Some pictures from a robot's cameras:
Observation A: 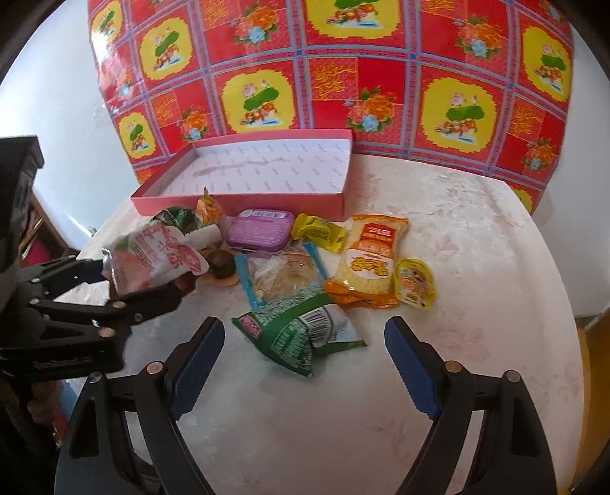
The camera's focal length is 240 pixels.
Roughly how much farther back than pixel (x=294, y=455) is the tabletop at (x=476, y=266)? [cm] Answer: 6.7
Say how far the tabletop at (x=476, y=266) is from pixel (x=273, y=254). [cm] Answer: 17.2
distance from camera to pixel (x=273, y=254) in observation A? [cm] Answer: 17.4
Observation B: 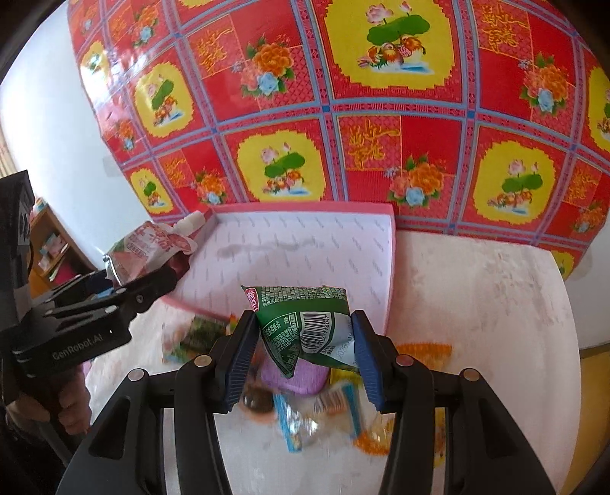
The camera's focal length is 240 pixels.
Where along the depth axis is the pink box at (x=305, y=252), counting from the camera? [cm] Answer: 28.3
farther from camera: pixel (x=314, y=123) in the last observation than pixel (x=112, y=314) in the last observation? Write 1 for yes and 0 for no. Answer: 1
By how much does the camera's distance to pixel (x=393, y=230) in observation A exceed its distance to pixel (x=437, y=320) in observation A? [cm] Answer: 3.3
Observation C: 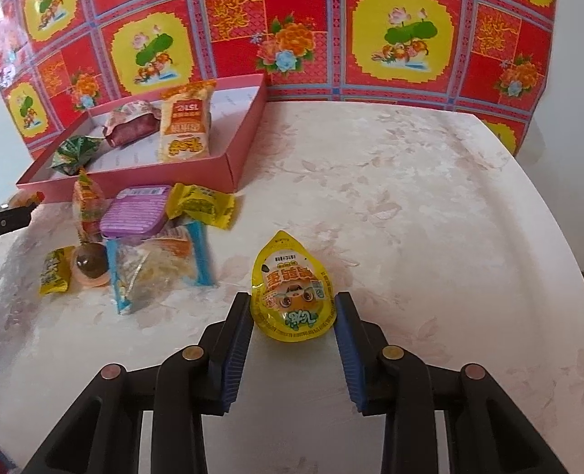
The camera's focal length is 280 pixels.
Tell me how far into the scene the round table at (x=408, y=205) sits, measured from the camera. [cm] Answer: 17.1
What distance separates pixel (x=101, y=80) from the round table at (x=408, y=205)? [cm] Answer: 39.5
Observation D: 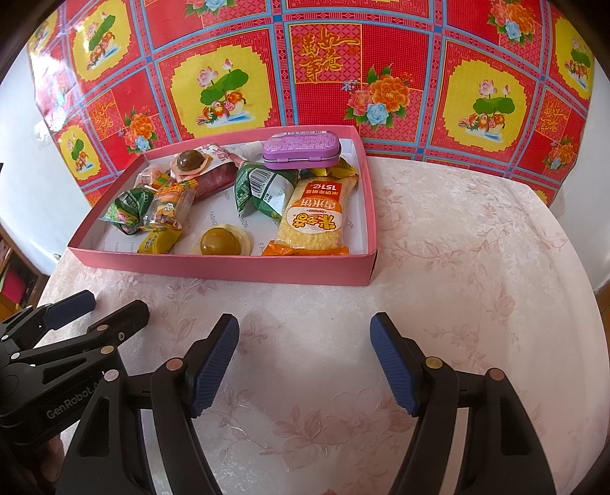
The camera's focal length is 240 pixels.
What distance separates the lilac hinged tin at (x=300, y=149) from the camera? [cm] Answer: 14.9
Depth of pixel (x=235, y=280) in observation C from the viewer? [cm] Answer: 14.7
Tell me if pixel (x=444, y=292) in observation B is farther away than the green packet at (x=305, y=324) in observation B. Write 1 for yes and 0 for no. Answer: 1
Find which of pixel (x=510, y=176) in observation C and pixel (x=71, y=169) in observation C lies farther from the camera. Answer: pixel (x=71, y=169) in observation C
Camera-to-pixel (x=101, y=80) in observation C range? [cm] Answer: 26.6
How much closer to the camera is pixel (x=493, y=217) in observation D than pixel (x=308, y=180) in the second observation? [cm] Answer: 11.6
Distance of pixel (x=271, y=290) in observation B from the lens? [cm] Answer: 11.4
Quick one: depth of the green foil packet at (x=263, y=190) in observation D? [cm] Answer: 16.1
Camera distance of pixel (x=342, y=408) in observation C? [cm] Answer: 10.2
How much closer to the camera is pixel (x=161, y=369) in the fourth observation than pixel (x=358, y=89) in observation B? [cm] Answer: 11.2
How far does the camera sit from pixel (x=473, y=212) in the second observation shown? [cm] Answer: 22.8
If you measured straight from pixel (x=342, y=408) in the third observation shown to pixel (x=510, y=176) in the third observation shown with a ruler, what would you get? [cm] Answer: 21.8
